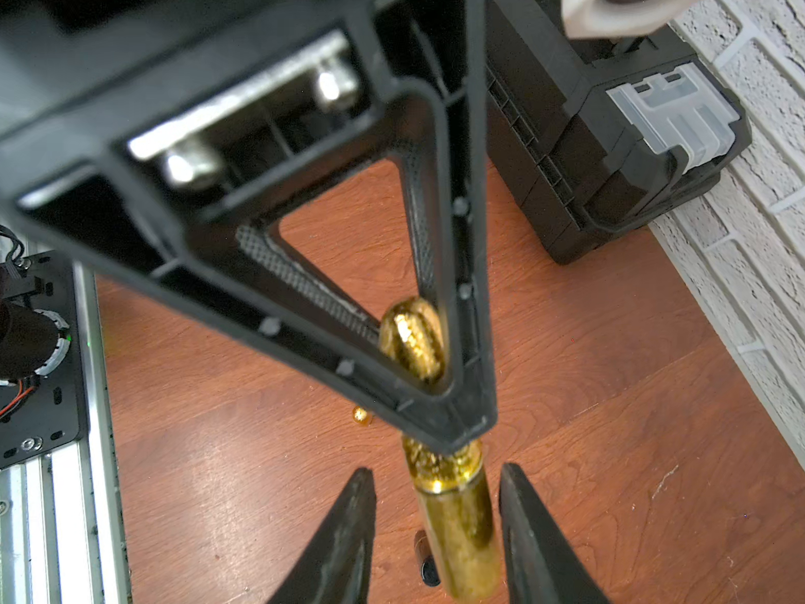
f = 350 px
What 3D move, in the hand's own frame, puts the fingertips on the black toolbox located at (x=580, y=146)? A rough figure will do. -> 0.14 meters to the right, 0.05 meters up, 0.32 meters forward
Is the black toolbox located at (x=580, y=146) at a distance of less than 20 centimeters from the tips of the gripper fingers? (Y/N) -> N
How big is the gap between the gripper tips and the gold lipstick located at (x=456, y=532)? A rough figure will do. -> Approx. 0.01 meters
